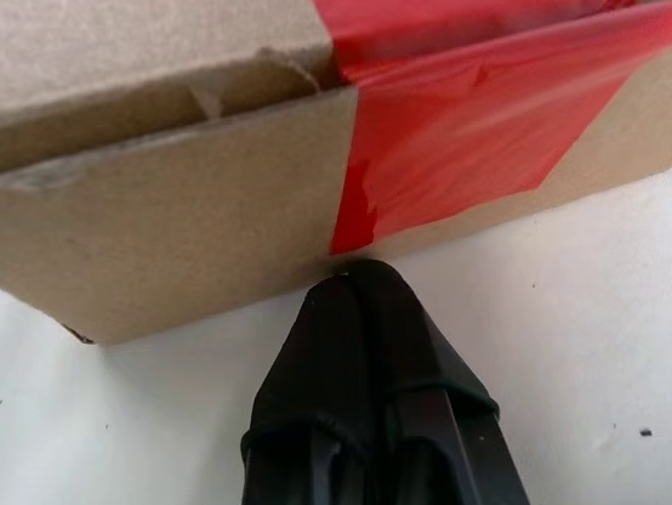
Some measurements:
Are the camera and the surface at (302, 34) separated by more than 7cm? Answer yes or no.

No.

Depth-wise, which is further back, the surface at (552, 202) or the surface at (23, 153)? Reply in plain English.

As for the surface at (552, 202) and the surface at (23, 153), the farther away is the surface at (552, 202).

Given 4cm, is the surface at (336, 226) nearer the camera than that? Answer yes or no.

No.

